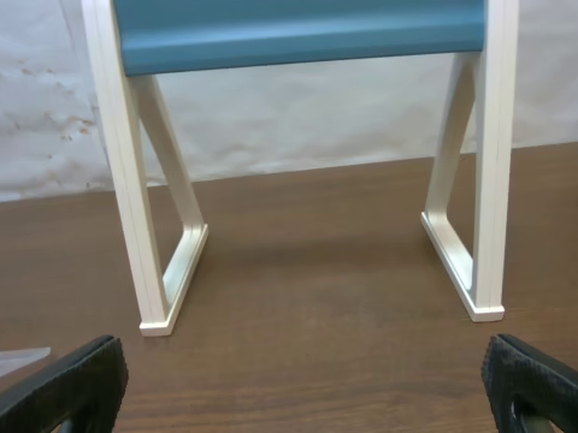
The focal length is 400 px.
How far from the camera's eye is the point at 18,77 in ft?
1.792

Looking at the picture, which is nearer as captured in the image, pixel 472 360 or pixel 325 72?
pixel 472 360

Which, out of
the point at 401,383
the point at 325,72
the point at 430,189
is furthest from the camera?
the point at 325,72

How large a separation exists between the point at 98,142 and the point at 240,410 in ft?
1.538

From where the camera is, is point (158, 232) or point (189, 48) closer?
point (189, 48)

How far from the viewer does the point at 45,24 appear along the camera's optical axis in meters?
0.520

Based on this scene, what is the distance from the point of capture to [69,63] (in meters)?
0.541

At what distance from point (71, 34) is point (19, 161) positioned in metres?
0.207

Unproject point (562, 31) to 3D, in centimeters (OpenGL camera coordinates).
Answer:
(40.0, 27.0, -55.8)

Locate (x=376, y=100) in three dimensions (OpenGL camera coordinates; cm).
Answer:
(13.2, 17.5, -58.8)

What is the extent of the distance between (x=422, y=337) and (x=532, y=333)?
8.8cm

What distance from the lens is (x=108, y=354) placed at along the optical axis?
0.091m

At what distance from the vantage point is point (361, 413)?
265 mm

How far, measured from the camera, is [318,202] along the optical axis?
1.741 feet

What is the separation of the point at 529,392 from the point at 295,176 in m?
0.543

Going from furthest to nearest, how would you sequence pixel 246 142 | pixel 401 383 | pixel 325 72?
1. pixel 246 142
2. pixel 325 72
3. pixel 401 383

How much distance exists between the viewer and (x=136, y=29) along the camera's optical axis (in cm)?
28.6

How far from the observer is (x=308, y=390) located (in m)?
0.285

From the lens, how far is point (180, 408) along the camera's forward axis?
28.2 centimetres

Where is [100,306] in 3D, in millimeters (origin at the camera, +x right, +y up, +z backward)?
(-182, -87, -387)

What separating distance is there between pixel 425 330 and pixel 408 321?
16mm

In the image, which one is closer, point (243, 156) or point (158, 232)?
point (158, 232)

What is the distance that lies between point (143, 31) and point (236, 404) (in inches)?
10.83
